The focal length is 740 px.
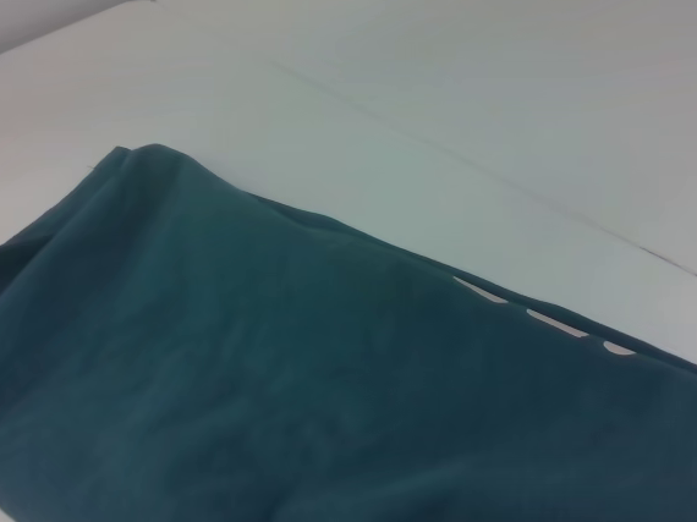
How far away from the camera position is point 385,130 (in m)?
0.521

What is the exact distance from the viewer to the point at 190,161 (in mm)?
468

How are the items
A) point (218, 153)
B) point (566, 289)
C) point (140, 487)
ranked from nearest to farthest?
point (140, 487) < point (566, 289) < point (218, 153)

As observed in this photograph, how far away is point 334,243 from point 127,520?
0.177m

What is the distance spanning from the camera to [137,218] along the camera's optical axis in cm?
43.3

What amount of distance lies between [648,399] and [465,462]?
0.086 metres

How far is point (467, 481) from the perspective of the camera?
30.5cm

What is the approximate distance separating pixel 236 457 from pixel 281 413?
29 mm

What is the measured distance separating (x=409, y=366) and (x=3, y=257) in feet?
0.784

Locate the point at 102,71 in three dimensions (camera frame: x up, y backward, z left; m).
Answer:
(0.161, -0.637, 0.209)

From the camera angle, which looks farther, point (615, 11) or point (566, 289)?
point (615, 11)

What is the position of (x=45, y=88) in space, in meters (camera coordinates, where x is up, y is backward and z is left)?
(0.143, -0.623, 0.251)

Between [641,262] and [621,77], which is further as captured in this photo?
[621,77]

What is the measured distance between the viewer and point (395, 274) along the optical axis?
39.5cm

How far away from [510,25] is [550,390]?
0.385 meters

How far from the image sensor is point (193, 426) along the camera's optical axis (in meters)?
0.340

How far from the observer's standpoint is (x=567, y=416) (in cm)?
32.3

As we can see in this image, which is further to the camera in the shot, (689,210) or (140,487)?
(689,210)

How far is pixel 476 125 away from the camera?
51.0cm

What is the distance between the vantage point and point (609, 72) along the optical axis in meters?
0.540

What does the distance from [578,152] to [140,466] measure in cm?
32.1

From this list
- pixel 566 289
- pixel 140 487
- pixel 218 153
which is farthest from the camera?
pixel 218 153

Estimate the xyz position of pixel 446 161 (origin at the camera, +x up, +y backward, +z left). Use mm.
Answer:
(65, -483, -64)
